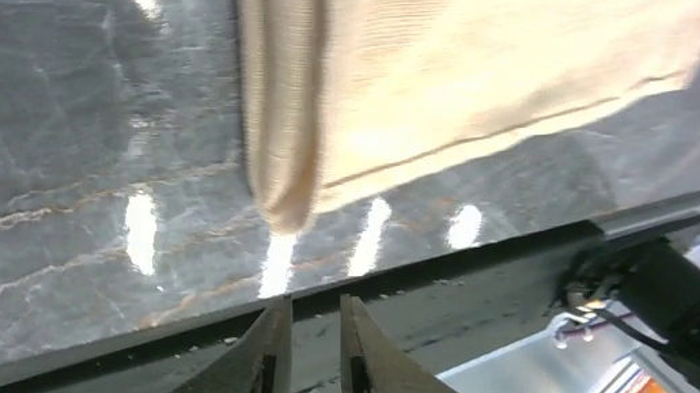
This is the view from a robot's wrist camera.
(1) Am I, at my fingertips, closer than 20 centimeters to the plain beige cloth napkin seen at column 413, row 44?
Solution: Yes.
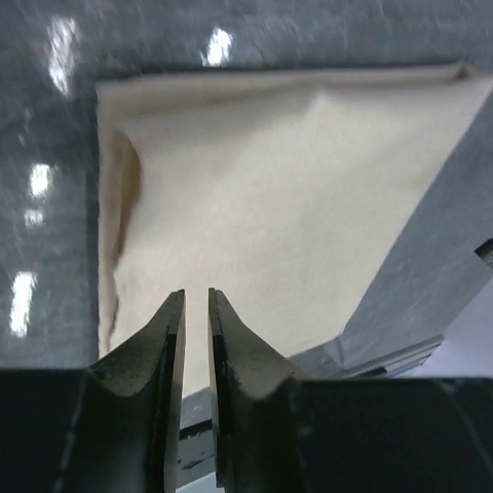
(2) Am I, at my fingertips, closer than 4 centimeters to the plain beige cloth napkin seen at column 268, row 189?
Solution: No.
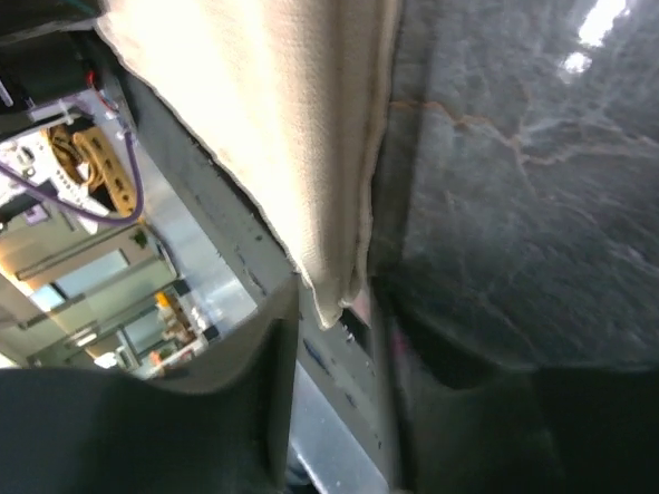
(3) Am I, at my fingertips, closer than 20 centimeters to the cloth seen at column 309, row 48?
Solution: Yes.
